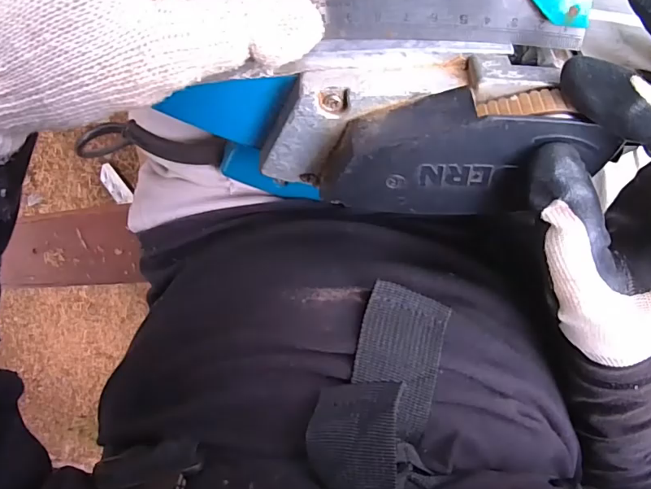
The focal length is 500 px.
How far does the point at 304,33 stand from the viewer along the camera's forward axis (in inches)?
6.39

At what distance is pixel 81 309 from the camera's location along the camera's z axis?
1660mm

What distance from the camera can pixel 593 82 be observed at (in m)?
0.139

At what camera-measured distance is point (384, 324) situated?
0.685 feet

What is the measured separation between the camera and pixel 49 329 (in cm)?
174.1

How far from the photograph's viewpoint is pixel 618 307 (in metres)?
0.160

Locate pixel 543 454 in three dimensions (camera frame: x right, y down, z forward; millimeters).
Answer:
(110, 103, 217)

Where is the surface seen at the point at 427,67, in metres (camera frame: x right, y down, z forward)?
(0.037, -0.065, 0.172)

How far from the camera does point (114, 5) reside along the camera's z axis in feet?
0.379

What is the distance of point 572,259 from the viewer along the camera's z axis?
0.155m

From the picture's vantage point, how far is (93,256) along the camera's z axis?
0.523m
